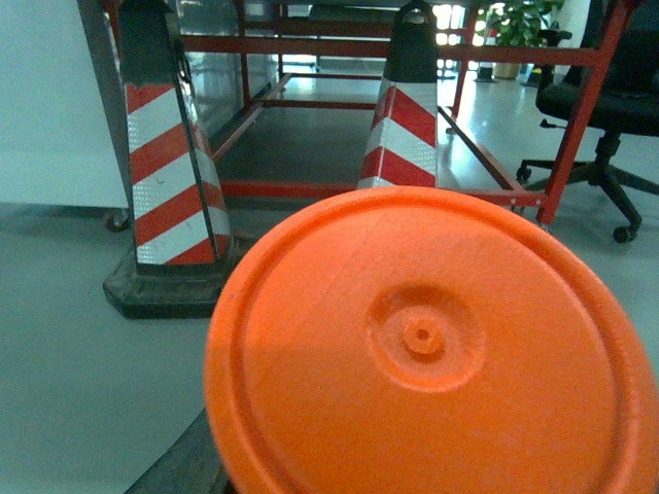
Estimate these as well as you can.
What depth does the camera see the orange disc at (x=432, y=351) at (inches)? 2.8 inches
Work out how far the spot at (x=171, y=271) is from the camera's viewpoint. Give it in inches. 39.0 inches
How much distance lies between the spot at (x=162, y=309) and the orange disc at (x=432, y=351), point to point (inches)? 38.6 inches
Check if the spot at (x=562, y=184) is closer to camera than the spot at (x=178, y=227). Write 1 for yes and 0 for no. 0
